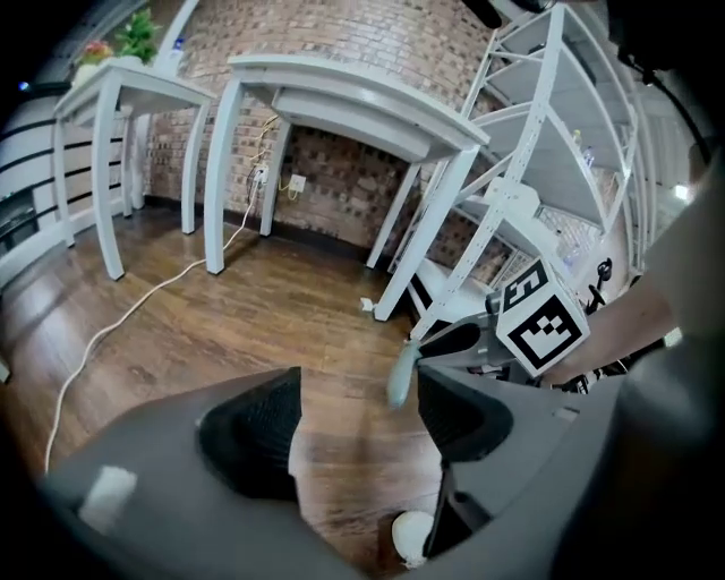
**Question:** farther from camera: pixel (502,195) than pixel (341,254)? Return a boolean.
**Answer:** false

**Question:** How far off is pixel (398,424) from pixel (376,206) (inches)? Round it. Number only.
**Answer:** 42

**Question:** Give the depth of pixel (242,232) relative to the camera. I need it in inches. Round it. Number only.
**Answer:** 37

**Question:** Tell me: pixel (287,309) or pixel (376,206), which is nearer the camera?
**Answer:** pixel (287,309)

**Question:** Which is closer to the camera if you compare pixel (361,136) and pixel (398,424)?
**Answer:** pixel (398,424)

